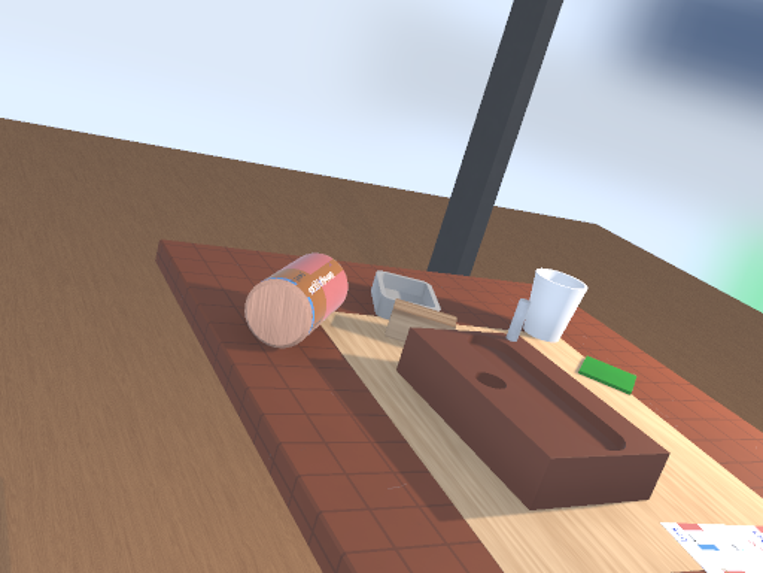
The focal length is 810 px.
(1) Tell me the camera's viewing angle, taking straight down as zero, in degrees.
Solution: 72
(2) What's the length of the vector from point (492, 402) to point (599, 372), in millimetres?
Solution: 314
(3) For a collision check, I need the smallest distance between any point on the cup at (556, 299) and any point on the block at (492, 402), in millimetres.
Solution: 148
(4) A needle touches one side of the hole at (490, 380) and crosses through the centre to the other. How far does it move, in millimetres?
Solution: 29
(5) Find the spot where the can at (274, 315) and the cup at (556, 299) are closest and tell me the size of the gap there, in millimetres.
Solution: 262
